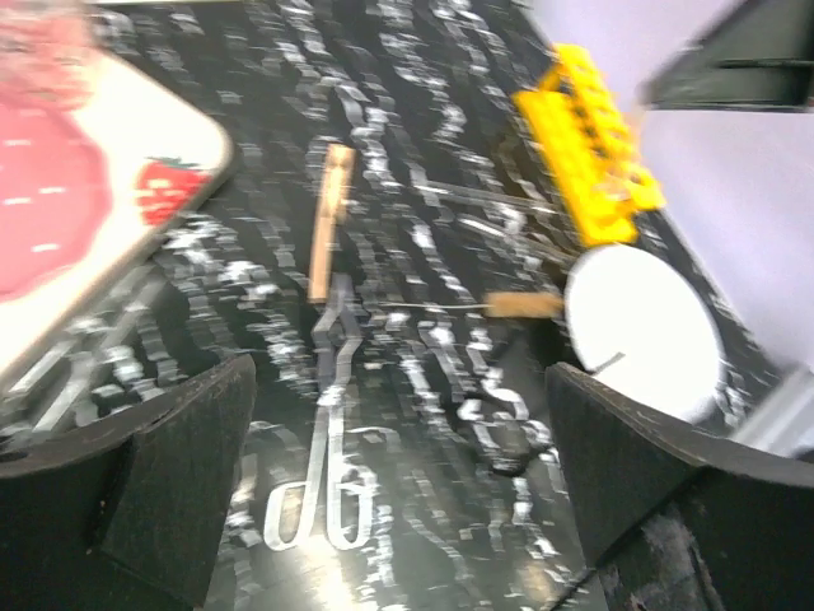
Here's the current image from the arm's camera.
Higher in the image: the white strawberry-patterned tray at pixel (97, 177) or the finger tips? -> the white strawberry-patterned tray at pixel (97, 177)
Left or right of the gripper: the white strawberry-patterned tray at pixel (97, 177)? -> left
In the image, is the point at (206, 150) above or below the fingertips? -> above
